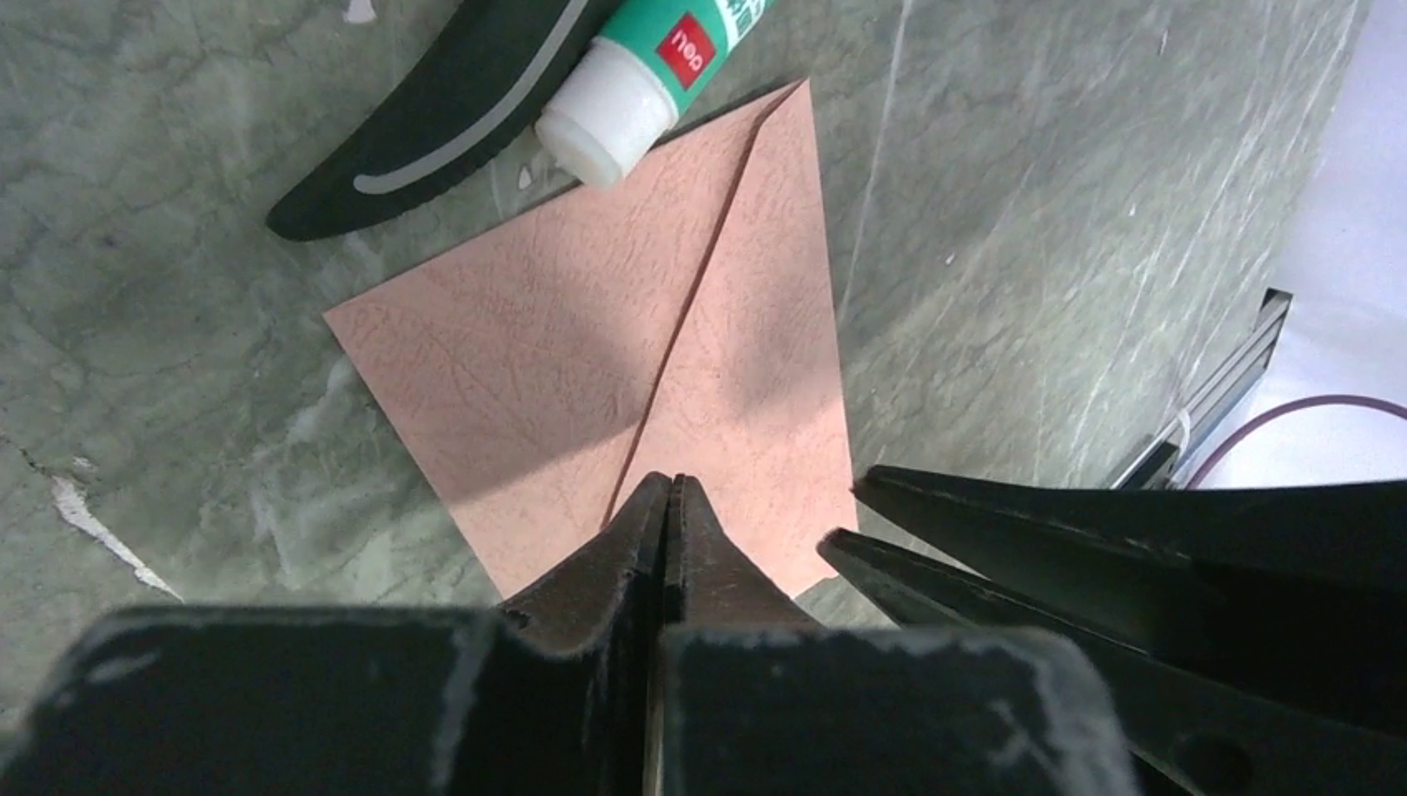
grip width for the small white cap: 21 mm
the green glue stick camera distance: 115 mm
the small white cap depth (from camera): 115 mm
